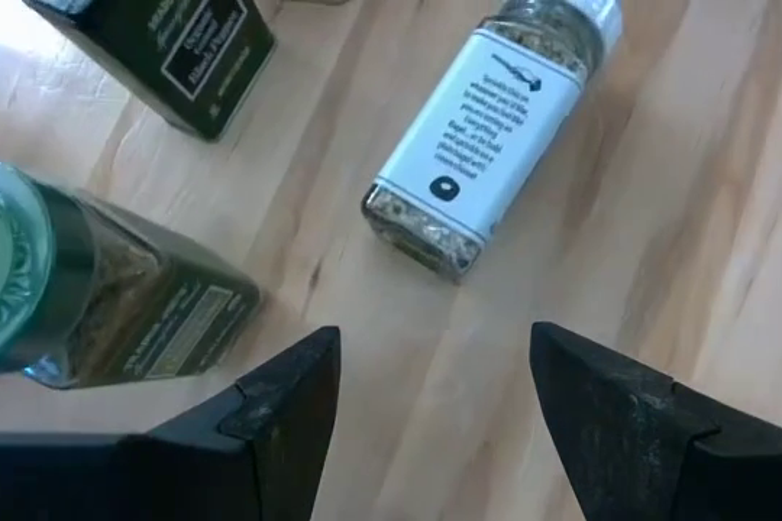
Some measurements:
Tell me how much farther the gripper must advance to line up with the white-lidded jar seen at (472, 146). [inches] 2.2
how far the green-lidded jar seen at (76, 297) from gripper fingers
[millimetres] 78
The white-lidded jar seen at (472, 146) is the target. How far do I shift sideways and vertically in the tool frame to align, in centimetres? 1.7 right, 4.0 up
